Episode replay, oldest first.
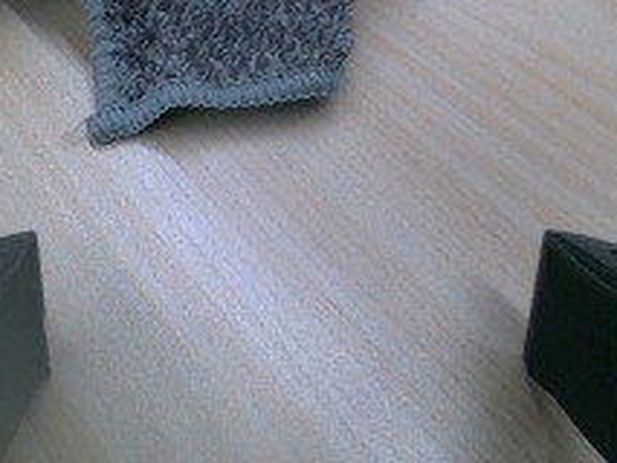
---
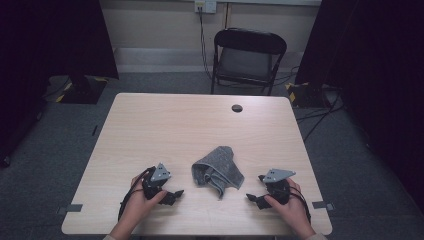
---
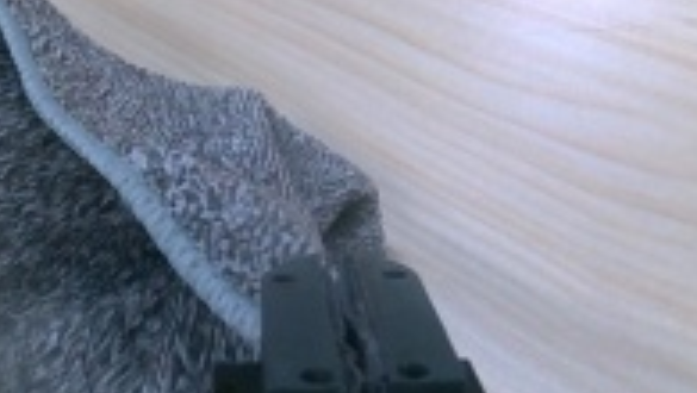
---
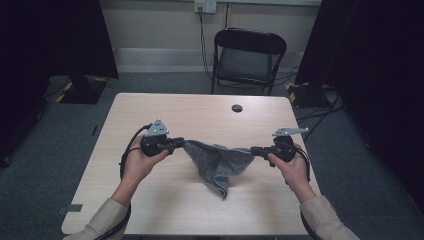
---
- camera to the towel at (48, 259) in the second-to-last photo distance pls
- In camera coordinates, the towel at (48, 259) in the second-to-last photo has a depth of 21.5 centimeters.
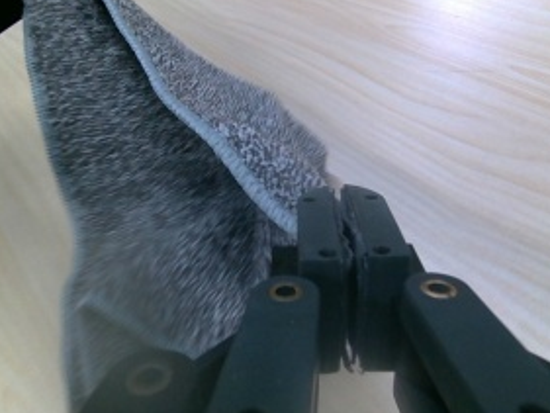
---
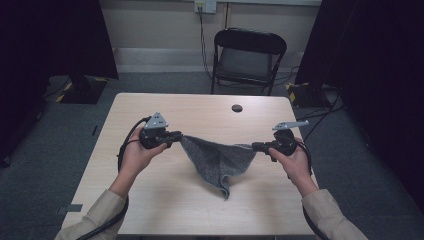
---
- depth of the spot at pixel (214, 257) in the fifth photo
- The spot at pixel (214, 257) in the fifth photo sits 22.1 centimeters from the camera.
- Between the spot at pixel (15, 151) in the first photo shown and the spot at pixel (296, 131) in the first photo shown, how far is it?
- A straight line from the spot at pixel (296, 131) in the first photo shown to the spot at pixel (15, 151) in the first photo shown would be 5.5 centimeters long.
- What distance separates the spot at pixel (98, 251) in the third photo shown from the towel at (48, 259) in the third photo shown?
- A string stretched from the spot at pixel (98, 251) in the third photo shown to the towel at (48, 259) in the third photo shown would measure 1.4 centimeters.
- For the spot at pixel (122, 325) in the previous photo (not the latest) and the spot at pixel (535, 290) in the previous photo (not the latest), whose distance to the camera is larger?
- Of the spot at pixel (122, 325) in the previous photo (not the latest) and the spot at pixel (535, 290) in the previous photo (not the latest), the one with the larger depth is the spot at pixel (122, 325) in the previous photo (not the latest).
